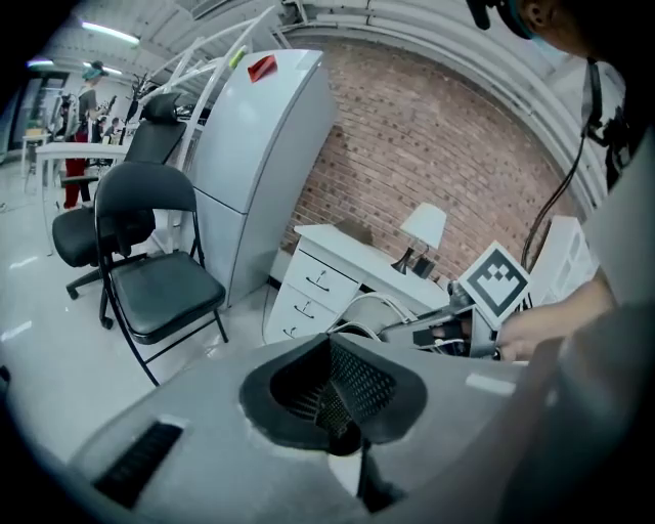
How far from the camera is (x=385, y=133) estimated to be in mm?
888

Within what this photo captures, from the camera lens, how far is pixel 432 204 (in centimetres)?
94.3

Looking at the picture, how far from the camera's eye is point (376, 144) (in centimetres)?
92.9

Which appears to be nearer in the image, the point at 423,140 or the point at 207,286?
the point at 207,286

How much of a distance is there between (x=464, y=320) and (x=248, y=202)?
2.594 feet

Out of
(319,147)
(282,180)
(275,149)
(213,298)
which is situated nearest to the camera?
(213,298)

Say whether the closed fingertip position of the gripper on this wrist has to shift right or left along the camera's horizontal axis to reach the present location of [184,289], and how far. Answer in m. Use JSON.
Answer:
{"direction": "left", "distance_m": 0.544}

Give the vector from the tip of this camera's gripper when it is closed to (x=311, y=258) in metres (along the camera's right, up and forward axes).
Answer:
(-0.074, 0.059, 0.551)

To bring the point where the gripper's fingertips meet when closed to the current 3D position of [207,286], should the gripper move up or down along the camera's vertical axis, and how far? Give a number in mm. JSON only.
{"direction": "down", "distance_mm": 55}

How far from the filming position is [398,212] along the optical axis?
1021 millimetres

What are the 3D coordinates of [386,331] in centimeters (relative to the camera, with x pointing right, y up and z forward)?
(8.0, -9.7, 19.1)

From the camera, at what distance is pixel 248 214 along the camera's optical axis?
685mm

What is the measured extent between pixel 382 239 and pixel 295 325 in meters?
0.83

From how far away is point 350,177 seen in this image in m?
1.04

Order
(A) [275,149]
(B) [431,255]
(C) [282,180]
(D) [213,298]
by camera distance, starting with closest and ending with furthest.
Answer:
1. (D) [213,298]
2. (A) [275,149]
3. (C) [282,180]
4. (B) [431,255]

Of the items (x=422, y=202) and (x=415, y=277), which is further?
(x=422, y=202)

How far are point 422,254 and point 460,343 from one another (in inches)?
42.20

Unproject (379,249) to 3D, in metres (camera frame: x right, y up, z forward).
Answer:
(0.391, 0.078, 1.121)

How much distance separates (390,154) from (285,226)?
3.086 ft

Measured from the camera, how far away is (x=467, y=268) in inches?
38.45

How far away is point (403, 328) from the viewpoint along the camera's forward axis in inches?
6.80

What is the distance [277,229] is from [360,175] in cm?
71.0

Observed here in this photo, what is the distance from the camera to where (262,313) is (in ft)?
3.44

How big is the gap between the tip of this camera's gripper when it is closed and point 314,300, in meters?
0.62

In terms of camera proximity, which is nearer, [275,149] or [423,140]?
[275,149]

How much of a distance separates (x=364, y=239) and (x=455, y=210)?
72.7cm

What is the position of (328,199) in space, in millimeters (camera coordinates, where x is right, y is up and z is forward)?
(8, 457, 1118)
